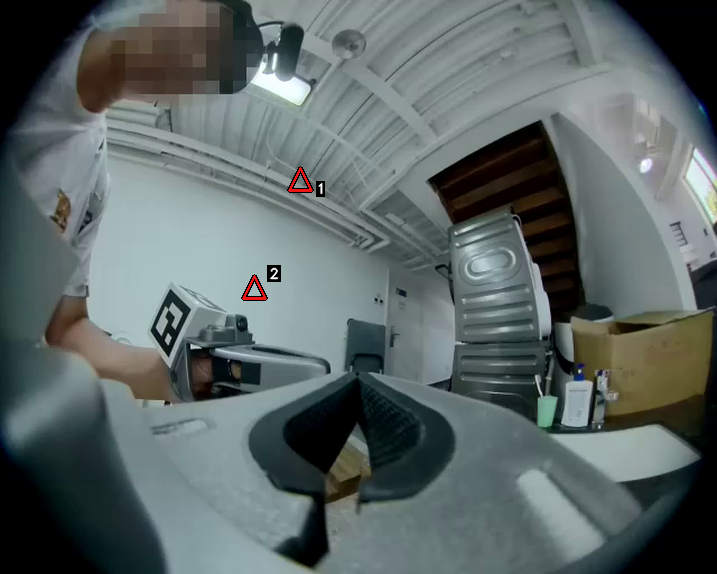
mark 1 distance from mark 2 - 1.4m
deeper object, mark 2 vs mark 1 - mark 1
